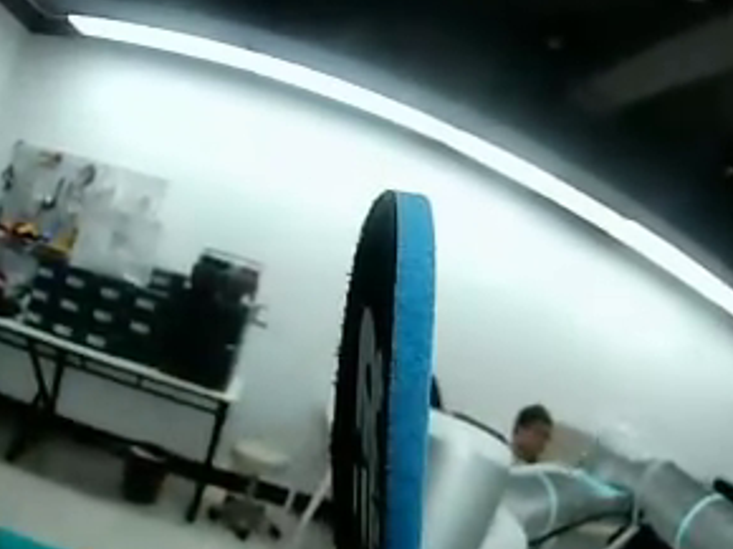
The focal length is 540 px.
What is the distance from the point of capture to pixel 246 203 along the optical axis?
10.147 ft

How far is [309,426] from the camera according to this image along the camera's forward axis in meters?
3.084

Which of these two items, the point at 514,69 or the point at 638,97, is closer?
the point at 638,97

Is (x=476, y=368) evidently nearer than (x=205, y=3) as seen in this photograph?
No

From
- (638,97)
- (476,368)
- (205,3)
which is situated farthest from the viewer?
(476,368)

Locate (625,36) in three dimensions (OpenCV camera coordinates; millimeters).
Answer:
(1212, -1263, 2252)

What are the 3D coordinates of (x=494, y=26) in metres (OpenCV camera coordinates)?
(0.732, -1.573, 2.992)

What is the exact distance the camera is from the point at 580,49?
275.1 cm

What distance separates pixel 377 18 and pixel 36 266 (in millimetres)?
2340

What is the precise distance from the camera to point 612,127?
312.5 centimetres

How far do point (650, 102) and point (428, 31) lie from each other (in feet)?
4.757

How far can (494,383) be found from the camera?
3308 mm

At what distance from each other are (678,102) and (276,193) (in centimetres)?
251.5

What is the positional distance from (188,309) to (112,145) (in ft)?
4.132

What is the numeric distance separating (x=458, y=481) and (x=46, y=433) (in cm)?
333.2

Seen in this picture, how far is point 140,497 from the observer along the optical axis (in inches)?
98.66

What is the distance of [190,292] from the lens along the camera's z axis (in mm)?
2668

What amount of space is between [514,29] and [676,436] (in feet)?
10.503

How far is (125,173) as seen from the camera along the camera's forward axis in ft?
9.799

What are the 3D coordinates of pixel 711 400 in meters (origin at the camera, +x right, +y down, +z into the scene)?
(2.823, 0.874, 3.632)

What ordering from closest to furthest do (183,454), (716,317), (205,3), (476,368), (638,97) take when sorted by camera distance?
(638,97) → (205,3) → (183,454) → (476,368) → (716,317)

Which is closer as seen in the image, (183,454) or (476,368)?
(183,454)

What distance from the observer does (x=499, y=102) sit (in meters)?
3.012
